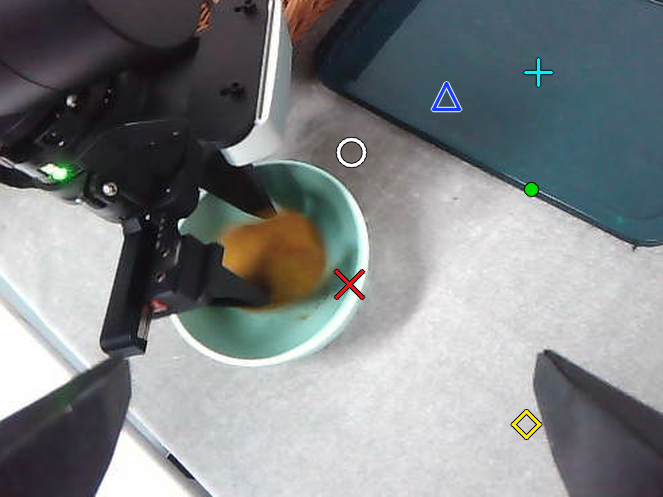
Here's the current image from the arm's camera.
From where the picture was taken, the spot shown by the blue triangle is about 0.40 metres away.
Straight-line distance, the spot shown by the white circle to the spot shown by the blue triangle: 0.07 metres.
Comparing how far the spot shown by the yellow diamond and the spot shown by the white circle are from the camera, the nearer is the spot shown by the yellow diamond.
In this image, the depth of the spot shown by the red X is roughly 0.34 metres.
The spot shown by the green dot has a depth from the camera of 0.36 metres.
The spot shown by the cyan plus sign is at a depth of 0.39 metres.
